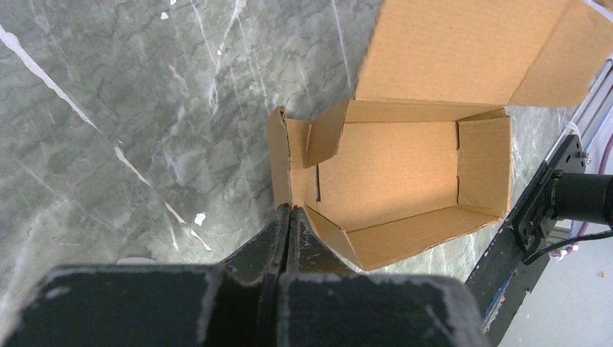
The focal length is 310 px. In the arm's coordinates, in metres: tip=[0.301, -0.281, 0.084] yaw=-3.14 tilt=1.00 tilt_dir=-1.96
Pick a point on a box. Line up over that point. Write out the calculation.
Box: at (392, 169)
Where the gripper would land: (243, 201)
Gap right in the image ≈ 0.133 m
Gap up in the image ≈ 0.024 m
Image right, in the arm's axes = (cos(yaw), sin(yaw)) = (cos(-3.14), sin(-3.14)) = (-1.000, -0.002)
Image up, in the arm's axes = (-sin(yaw), cos(yaw)) = (0.002, -1.000)
Move = gap right × image right + gap up × image up = 0.133 × (-1.000, -0.002) + 0.024 × (0.002, -1.000) = (-0.133, -0.024) m
New position = tip + move = (0.301, -0.281) + (-0.133, -0.024) = (0.168, -0.305) m
Distance to move = √((-0.133)² + (-0.024)²) = 0.135 m
Lined up already (within 0.02 m)? 0.135 ≥ 0.02, so no
